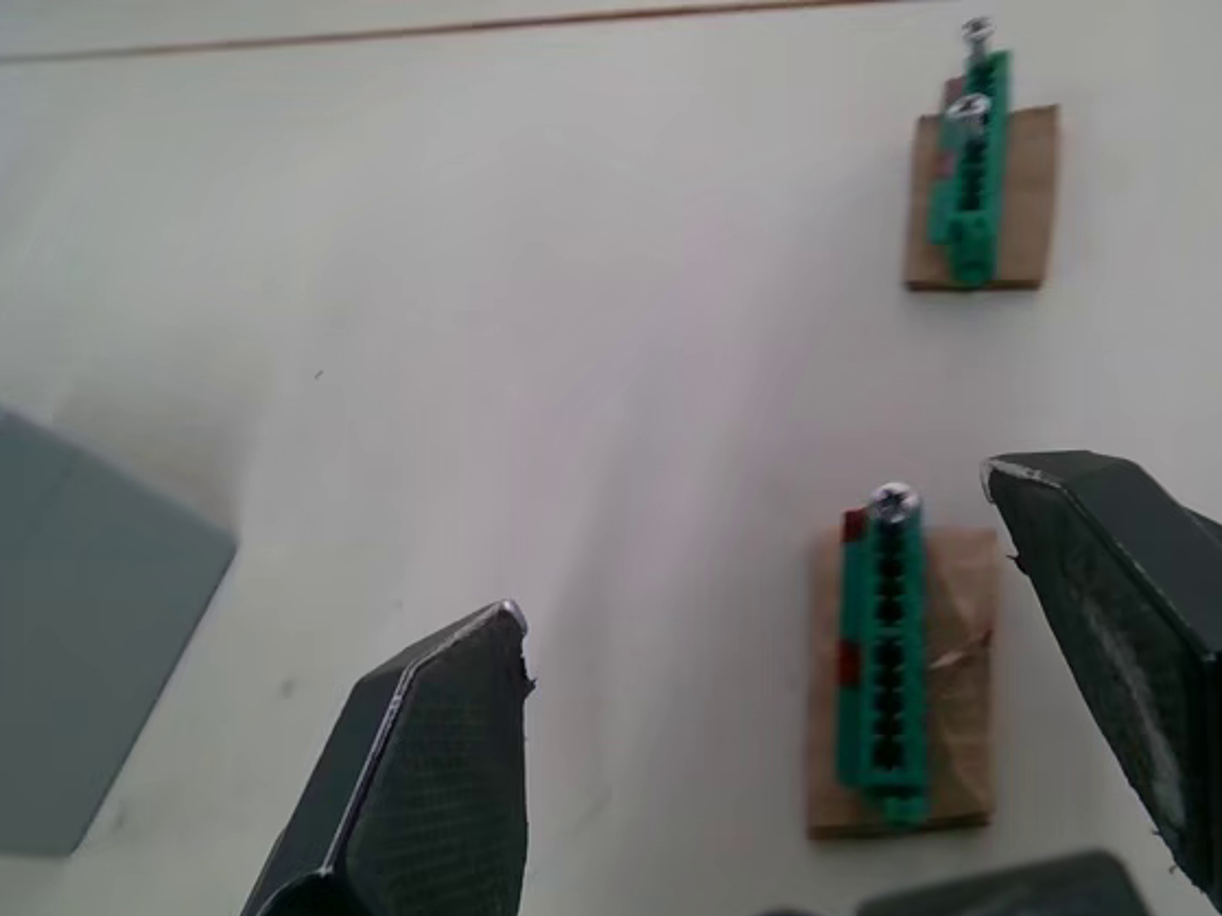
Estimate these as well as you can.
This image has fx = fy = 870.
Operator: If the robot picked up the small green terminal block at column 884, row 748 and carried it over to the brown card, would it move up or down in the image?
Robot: up
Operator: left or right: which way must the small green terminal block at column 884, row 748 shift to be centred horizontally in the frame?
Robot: left
